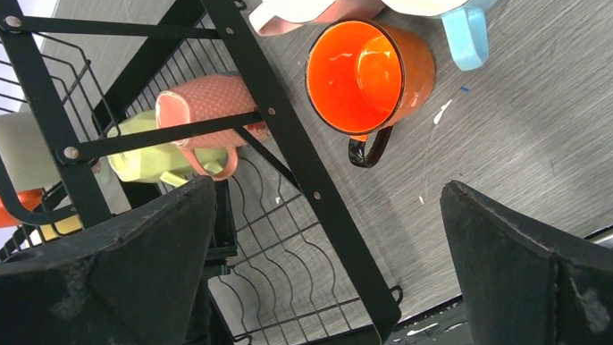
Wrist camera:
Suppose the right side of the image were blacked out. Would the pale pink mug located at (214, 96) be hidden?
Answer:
No
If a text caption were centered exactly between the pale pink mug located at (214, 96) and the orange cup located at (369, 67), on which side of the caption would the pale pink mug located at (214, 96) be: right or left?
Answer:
Left
